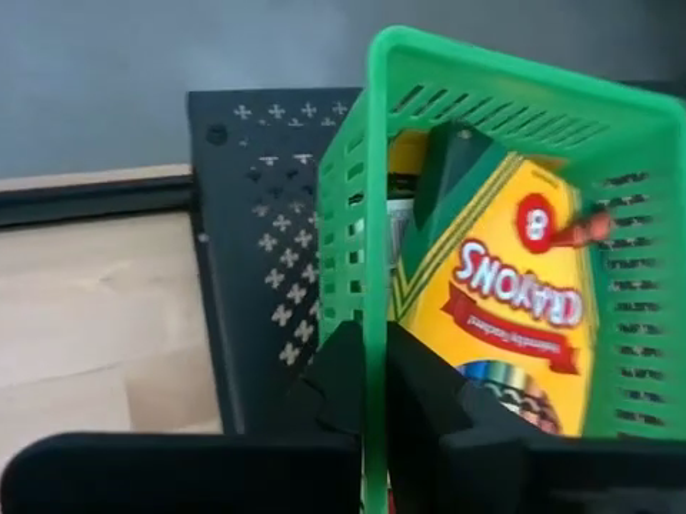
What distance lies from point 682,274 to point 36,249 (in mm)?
309

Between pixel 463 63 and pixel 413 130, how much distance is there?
3.7 centimetres

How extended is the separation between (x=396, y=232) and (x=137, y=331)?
0.173 m

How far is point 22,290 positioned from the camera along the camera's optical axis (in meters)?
0.242

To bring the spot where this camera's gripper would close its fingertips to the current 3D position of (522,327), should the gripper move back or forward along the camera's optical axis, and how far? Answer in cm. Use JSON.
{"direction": "forward", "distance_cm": 5.4}

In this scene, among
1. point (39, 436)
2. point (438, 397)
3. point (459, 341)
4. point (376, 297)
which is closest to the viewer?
point (438, 397)

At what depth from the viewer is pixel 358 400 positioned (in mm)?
68

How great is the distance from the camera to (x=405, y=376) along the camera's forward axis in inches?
3.03

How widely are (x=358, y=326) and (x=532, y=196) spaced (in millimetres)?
107

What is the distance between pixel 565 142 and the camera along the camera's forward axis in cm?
18.5

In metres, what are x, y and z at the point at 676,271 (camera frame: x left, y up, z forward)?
(-0.117, -0.005, 0.168)

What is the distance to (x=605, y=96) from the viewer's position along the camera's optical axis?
0.510ft

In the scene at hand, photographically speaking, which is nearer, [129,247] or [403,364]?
[403,364]

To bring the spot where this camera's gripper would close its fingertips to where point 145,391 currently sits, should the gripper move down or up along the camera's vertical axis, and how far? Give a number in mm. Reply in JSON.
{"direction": "down", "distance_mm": 54}

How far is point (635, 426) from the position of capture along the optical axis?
17.2cm

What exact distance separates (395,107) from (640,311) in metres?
0.118

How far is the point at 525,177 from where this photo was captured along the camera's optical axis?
0.176 meters

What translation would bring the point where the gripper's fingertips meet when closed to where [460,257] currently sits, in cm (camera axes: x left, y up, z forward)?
(-3.6, 2.0, 4.8)

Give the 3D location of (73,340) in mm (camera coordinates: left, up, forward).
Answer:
(147, -46, 243)

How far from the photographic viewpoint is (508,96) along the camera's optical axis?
15.4cm

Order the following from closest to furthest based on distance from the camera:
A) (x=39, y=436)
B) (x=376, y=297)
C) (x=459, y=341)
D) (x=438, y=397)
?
1. (x=438, y=397)
2. (x=376, y=297)
3. (x=459, y=341)
4. (x=39, y=436)

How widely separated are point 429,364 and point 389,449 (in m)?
0.018

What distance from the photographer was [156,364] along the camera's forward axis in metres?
0.255

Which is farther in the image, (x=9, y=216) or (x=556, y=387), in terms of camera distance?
(x=9, y=216)

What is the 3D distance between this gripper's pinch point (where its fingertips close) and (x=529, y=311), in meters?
0.084

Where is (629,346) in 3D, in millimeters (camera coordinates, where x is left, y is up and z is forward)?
(-107, -34, 178)

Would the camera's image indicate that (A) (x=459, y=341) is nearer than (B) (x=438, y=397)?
No
